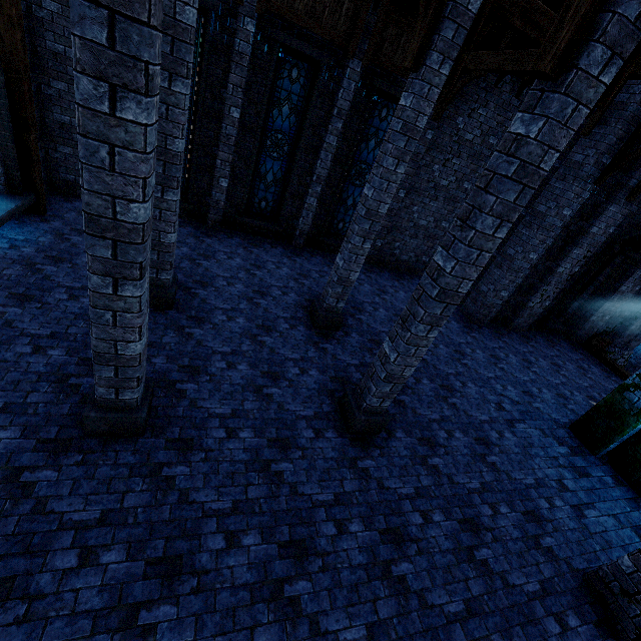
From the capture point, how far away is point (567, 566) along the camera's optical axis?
17.1ft

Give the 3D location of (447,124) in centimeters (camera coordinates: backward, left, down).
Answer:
(-1050, -415, -641)

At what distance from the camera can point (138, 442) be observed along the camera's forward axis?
451 cm

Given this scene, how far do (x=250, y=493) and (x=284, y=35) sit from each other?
10536 millimetres

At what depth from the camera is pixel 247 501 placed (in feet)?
14.4

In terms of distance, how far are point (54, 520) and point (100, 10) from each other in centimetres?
472

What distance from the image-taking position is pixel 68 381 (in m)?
4.88

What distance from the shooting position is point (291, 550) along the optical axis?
4086mm

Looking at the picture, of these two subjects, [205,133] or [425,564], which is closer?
[425,564]

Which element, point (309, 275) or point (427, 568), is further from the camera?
point (309, 275)

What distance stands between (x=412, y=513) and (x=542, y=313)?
37.1 ft

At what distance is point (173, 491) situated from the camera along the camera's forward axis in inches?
164

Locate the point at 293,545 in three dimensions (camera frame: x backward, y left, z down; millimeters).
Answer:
(-4141, 343, 2905)

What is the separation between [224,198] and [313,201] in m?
2.95

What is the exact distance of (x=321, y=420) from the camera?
5.91 metres

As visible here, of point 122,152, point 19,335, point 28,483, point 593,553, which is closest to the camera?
point 122,152

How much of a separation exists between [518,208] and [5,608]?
6612 millimetres

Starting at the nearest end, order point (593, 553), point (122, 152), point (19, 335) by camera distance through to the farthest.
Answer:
point (122, 152) → point (19, 335) → point (593, 553)

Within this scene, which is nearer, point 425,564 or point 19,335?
point 425,564

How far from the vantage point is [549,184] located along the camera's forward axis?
9781 millimetres

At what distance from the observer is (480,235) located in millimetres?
3893

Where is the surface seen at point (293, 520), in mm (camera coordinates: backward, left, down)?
(-4379, 363, 2730)

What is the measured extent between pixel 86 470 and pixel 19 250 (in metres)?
5.56
